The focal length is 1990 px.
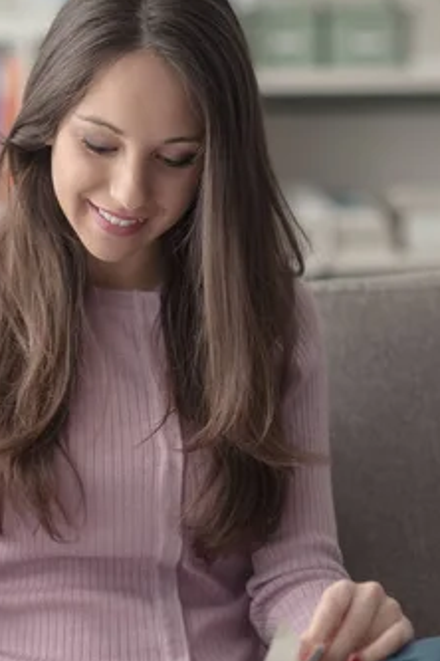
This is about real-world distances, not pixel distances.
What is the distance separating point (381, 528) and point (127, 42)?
0.54 meters

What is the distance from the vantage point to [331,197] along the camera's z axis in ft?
14.7

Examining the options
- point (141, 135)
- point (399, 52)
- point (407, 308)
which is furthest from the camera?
point (399, 52)

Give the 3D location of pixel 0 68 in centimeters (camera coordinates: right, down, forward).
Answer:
(-46, -55, 419)

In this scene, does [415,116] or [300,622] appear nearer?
[300,622]

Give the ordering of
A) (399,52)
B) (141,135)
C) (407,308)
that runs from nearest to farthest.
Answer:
(141,135) < (407,308) < (399,52)

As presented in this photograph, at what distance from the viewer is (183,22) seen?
5.41 feet

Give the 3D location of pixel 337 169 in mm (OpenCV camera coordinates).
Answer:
(275, -374, 4658)

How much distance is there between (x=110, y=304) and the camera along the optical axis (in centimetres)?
179

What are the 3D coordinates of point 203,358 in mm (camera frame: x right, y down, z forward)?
(-15, 25, 1761)

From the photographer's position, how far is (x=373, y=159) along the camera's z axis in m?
4.67

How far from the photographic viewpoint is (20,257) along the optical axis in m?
1.73

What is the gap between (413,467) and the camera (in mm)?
1910

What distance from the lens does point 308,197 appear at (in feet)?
14.4

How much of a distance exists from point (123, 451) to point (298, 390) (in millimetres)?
171

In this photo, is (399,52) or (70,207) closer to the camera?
(70,207)

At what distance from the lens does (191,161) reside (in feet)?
5.52

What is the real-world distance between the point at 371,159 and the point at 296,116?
8.3 inches

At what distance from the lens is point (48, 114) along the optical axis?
5.54 feet

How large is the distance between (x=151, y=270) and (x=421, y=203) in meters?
2.68

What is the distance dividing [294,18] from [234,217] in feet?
8.99

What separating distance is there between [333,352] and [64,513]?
0.36 metres
